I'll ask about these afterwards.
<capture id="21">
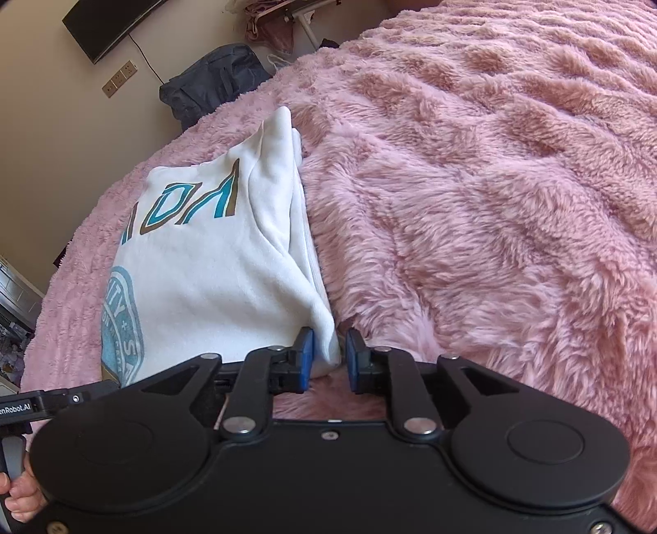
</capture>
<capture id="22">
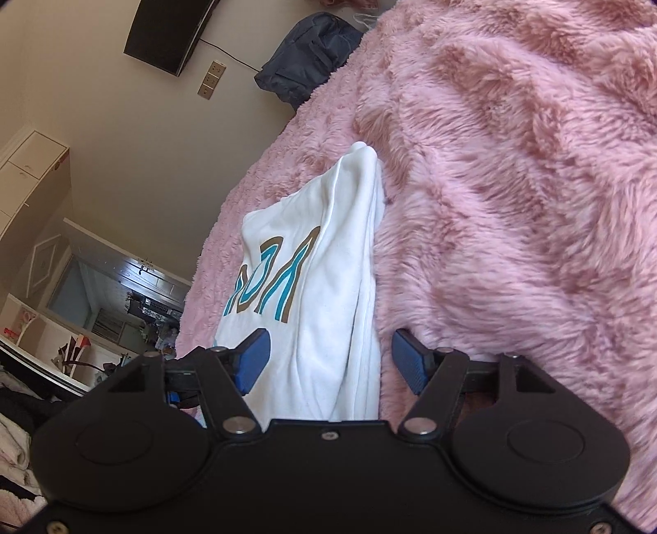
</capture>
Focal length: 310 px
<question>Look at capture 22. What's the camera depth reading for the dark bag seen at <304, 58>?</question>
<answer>114.7 centimetres.</answer>
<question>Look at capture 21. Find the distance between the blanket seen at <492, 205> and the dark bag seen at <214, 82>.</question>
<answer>148.9 centimetres.</answer>
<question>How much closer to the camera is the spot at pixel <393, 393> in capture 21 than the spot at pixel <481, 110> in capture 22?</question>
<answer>8.4 centimetres.</answer>
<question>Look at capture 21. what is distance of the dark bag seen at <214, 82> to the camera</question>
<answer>119.4 centimetres.</answer>
